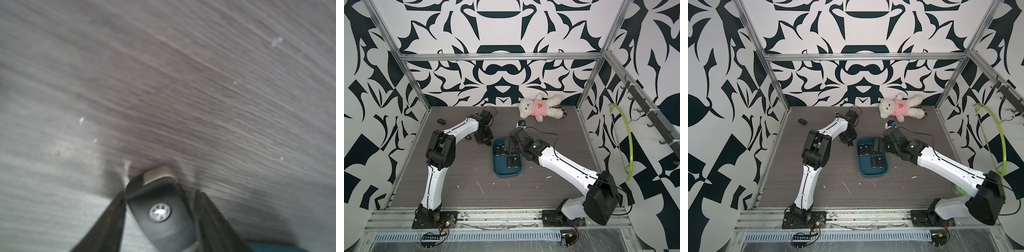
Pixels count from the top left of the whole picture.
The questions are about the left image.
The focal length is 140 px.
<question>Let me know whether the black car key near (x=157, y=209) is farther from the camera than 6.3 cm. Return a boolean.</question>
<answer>true</answer>
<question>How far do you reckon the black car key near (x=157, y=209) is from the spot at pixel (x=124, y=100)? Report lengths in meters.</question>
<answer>0.061 m</answer>
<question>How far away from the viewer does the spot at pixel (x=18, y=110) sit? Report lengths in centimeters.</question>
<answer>6.4 cm</answer>
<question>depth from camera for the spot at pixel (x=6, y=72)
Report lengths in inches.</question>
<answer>2.3 in</answer>
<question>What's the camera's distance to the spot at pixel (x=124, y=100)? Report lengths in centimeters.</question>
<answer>7.3 cm</answer>
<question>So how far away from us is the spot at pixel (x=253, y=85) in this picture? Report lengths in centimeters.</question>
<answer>8.5 cm</answer>
